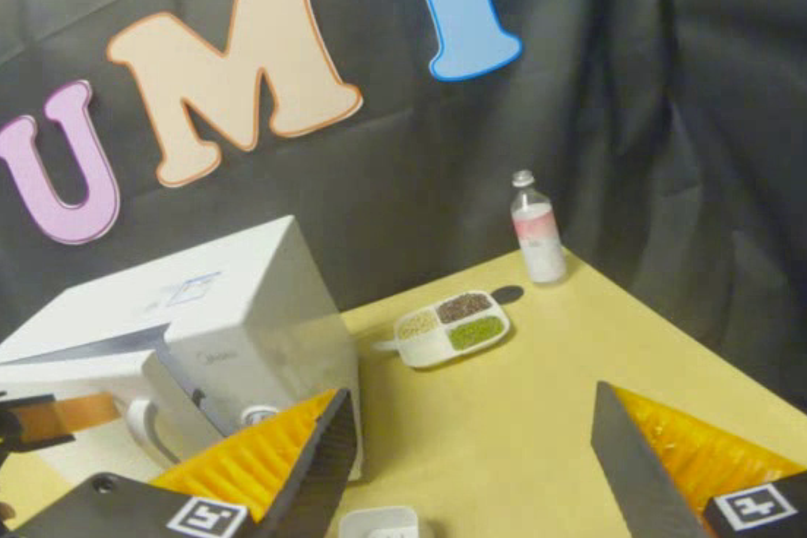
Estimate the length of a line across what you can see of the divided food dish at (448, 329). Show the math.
True span ≈ 16.4 cm
Opposite edges: (396, 350), (503, 309)
Span in pixels = √((503 - 396)² + (350 - 309)²) = 115 px
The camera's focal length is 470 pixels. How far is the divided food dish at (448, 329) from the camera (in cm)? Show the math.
Distance from the camera = focal length × true span / span in pixels = 470 × 16.4 / 115 = 67.0 cm
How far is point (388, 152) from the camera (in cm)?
75.0
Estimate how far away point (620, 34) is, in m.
0.780
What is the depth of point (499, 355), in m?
0.564
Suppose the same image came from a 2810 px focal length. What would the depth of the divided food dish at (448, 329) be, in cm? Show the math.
Distance from the camera = focal length × true span / span in pixels = 2810 × 16.4 / 115 = 400.7 cm
